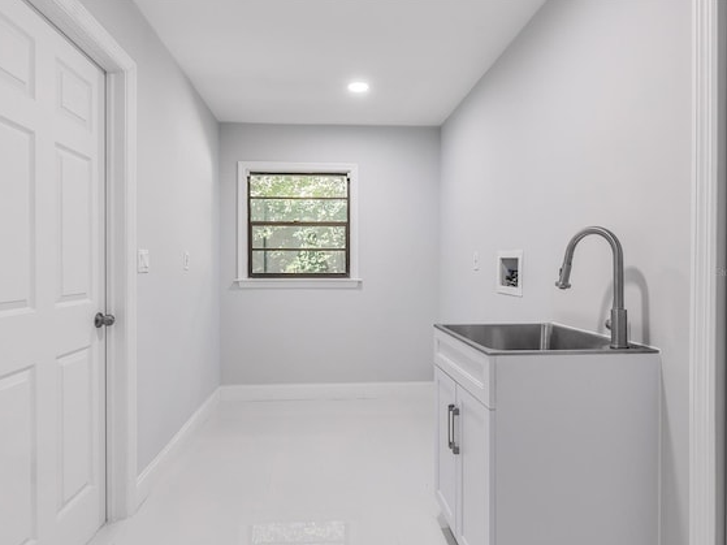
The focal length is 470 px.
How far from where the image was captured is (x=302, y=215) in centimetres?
420

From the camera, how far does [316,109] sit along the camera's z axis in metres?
3.72

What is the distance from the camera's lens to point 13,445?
1423 millimetres

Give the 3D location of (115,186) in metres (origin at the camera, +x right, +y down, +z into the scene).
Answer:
(-1.10, -0.38, 2.03)

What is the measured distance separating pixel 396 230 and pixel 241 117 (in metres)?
1.64

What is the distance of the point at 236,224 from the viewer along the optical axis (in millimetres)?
4080

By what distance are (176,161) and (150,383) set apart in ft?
4.34

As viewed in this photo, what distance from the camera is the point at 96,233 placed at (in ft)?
6.41

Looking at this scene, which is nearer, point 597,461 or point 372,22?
point 597,461

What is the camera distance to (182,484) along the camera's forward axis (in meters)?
2.46

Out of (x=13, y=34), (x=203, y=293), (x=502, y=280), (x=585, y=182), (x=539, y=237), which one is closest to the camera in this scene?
(x=13, y=34)

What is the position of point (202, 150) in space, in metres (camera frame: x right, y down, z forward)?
(-1.21, -0.91, 3.45)

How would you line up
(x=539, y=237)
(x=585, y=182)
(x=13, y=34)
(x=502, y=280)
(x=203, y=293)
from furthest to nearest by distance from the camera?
(x=203, y=293)
(x=502, y=280)
(x=539, y=237)
(x=585, y=182)
(x=13, y=34)

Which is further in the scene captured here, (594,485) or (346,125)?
(346,125)

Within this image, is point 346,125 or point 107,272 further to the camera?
point 346,125

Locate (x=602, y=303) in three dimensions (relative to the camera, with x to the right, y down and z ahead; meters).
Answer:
(0.91, 0.12, 1.83)

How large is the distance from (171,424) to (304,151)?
247 centimetres

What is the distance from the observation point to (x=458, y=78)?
3161 mm

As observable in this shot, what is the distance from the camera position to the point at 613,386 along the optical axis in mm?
1508

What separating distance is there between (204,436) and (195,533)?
1252 mm

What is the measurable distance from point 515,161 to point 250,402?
289 centimetres

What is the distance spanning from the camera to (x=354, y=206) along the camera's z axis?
415cm

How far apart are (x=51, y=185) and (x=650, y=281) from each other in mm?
2074
